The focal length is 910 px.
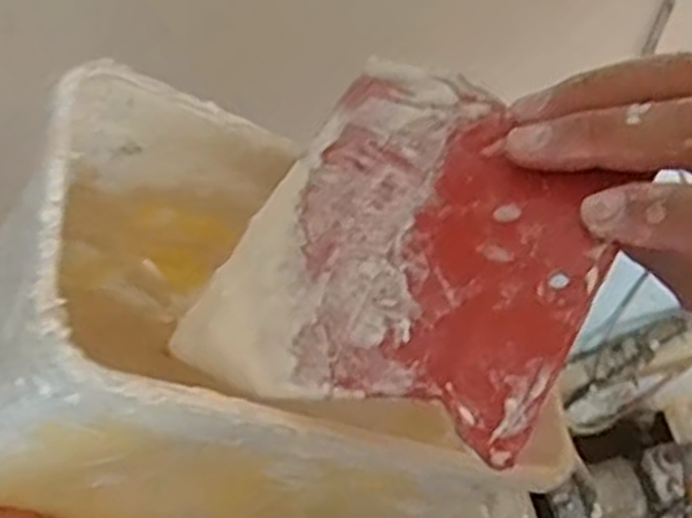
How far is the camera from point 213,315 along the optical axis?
26.5 cm

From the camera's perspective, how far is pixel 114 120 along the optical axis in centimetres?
29.0

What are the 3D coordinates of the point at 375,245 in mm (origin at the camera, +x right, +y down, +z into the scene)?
(9, -4, 266)

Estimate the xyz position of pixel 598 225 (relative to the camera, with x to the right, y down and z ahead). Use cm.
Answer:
(6.8, -0.9, 24.4)

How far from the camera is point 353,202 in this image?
0.28 m

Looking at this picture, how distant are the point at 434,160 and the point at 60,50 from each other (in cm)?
27.3

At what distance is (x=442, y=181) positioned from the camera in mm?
273

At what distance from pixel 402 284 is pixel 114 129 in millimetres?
109

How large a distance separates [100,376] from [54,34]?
0.30 m

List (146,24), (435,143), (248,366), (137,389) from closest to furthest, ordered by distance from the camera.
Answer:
1. (137,389)
2. (248,366)
3. (435,143)
4. (146,24)

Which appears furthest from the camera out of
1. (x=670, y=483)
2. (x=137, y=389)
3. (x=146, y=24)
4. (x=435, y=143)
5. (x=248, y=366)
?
(x=670, y=483)

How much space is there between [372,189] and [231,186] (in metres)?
0.06

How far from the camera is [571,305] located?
0.24 metres

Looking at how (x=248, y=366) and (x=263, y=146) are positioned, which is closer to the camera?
(x=248, y=366)

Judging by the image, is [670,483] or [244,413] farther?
[670,483]

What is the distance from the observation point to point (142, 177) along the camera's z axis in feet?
1.02

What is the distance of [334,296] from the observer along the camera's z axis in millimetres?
260

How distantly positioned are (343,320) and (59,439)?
8.6 cm

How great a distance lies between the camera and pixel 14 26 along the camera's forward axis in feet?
1.52

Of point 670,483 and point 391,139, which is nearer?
point 391,139

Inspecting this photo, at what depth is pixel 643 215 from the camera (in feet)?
0.78

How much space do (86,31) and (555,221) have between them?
306 millimetres

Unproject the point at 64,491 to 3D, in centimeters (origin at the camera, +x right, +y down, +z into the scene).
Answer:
(-9.0, 7.4, 29.0)
